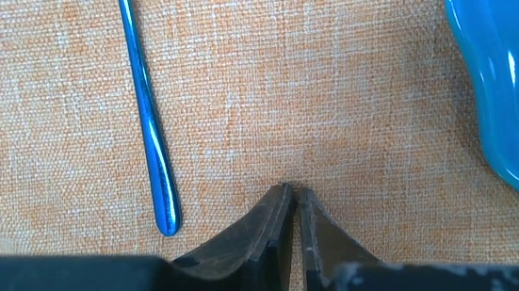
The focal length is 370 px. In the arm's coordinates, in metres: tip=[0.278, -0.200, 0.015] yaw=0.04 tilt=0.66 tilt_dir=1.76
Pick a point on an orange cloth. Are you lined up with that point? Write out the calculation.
Orange cloth: pixel (311, 64)
Going straight down, the gripper lands at: (294, 192)
Error right in the image ≈ 0.007 m
Error up in the image ≈ 0.051 m
Image right, in the arm's axes = (cos(yaw), sin(yaw)) = (cos(0.04), sin(0.04)) = (0.999, 0.040)
Image up, in the arm's axes = (-sin(yaw), cos(yaw)) = (-0.040, 0.999)
Move = error right * image right + error up * image up = 0.007 * (0.999, 0.040) + 0.051 * (-0.040, 0.999) = (0.005, 0.051) m
Target = tip + move = (0.278, -0.200) + (0.005, 0.051) = (0.283, -0.149) m
Length of the move = sqrt(0.005^2 + 0.051^2) = 0.051 m
Lined up (within 0.02 m)? 0.051 >= 0.02, so no
